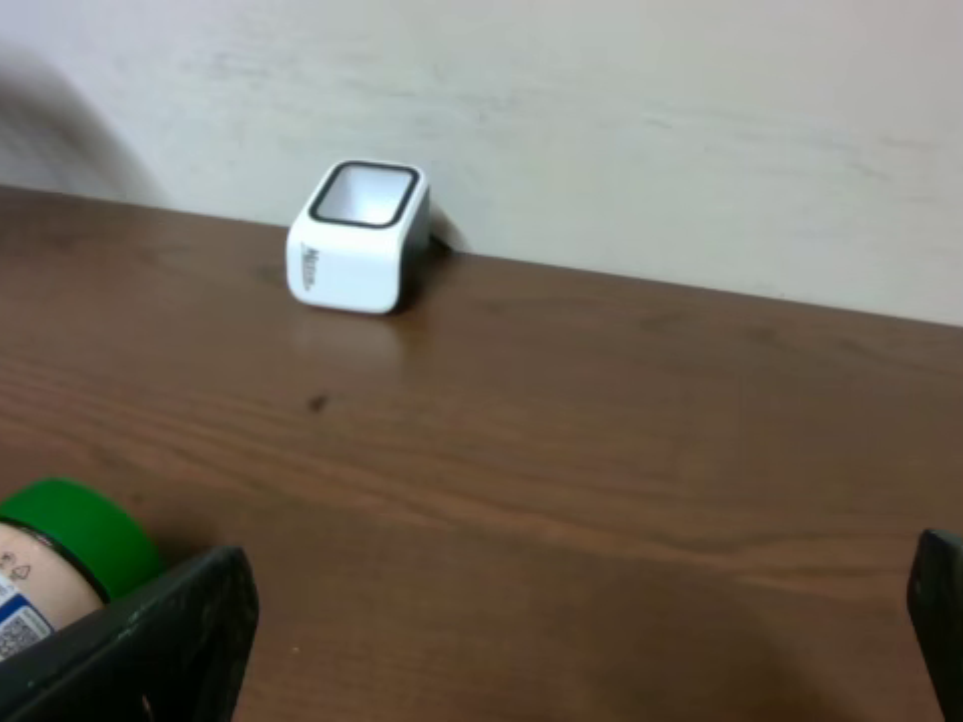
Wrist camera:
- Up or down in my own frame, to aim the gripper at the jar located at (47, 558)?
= down
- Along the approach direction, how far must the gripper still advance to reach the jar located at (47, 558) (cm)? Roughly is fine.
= 9
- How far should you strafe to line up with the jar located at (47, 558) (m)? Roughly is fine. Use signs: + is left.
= 0.17
